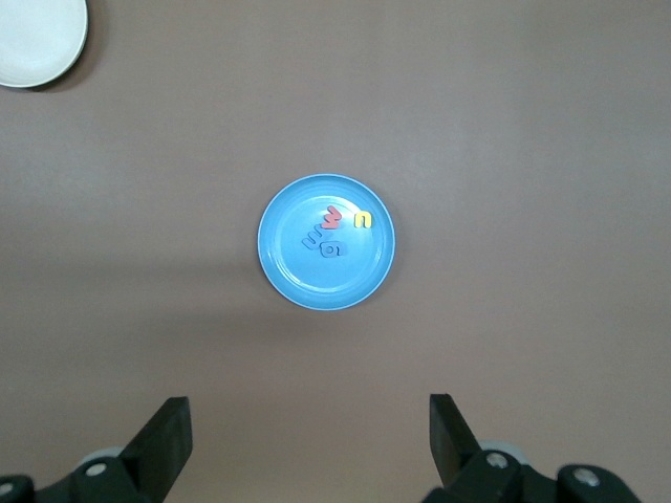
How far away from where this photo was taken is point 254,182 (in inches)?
23.52

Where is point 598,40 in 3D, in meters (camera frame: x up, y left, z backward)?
(0.306, -0.375, -0.578)

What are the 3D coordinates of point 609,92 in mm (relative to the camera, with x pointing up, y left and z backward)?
(234, -397, -586)

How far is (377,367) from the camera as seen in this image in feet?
2.061

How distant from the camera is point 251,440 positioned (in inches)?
25.17

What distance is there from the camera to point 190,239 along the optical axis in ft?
1.986

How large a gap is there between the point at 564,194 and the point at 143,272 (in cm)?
64.4

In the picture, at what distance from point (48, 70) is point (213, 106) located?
0.757 ft

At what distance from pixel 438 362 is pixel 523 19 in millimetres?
518

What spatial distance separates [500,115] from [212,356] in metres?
0.564

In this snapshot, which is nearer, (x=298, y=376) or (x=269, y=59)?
(x=269, y=59)

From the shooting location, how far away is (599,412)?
2.095 ft

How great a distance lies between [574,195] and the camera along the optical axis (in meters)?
0.602

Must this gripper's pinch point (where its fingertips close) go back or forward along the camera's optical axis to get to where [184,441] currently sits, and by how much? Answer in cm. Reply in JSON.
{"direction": "back", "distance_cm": 2.2}

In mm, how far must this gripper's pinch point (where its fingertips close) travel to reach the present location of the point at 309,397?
498

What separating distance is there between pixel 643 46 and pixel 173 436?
0.755m

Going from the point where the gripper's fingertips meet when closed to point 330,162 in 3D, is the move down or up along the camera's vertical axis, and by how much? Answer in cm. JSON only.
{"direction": "up", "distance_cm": 19.2}

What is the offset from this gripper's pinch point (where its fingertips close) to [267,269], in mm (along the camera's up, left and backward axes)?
(36, 90, -426)

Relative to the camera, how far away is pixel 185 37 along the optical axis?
574mm

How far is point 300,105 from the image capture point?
58.5 centimetres

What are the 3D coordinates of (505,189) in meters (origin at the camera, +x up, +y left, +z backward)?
(0.095, -0.250, -0.600)

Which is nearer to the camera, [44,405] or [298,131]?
[298,131]

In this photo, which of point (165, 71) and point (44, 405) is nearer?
point (165, 71)

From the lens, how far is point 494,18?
0.574 meters

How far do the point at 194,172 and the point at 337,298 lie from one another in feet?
0.919
